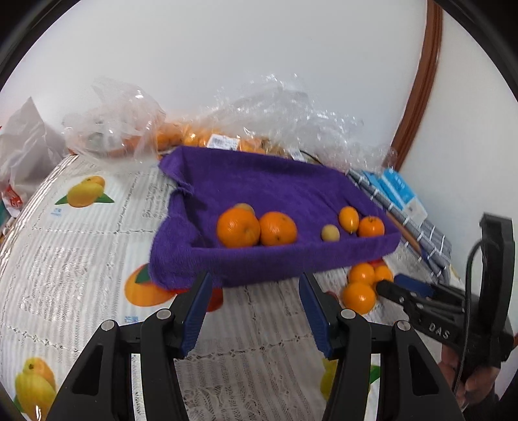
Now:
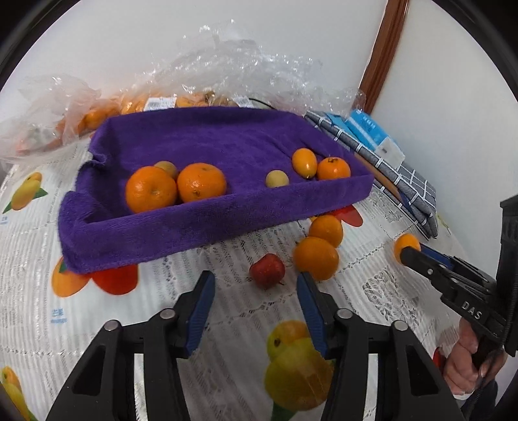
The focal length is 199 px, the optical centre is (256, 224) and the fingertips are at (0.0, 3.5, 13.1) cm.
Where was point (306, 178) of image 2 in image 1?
[350, 233]
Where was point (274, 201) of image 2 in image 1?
[332, 251]
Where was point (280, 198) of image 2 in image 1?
[337, 250]
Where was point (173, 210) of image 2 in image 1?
[266, 251]
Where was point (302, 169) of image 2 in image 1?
[347, 225]
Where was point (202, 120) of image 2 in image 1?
[262, 167]
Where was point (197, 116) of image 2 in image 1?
[259, 162]
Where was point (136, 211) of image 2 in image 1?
[229, 245]
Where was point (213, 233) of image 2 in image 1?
[288, 272]
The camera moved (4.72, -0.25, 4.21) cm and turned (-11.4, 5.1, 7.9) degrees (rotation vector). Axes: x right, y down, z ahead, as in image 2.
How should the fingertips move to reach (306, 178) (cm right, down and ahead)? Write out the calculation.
Same point in image 1: (350, 233)
Lens distortion: too large to triangulate
Depth by eye ≈ 23.2 cm
Right of the camera ≈ 6.0 cm
Down from the camera ≈ -5.7 cm
Offset = (right, down, depth) - fingertips = (6.0, -5.7, 23.2) - (0.0, 3.5, 13.1) = (6.0, -9.2, 10.1) cm
Between the fingers? no
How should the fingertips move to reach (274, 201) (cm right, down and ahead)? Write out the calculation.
Same point in image 1: (332, 251)
Lens distortion: too large to triangulate
Depth by eye ≈ 15.5 cm
Right of the camera = (x - centre x) * depth / focal length = (274 - 256) * 15.5 / 199 = 1.4 cm
Down from the camera = (y - centre y) * depth / focal length = (201 - 224) * 15.5 / 199 = -1.8 cm
Offset = (right, down, depth) - fingertips = (1.4, -1.8, 15.5) - (0.0, 3.5, 13.1) = (1.4, -5.3, 2.4) cm
Between the fingers? no
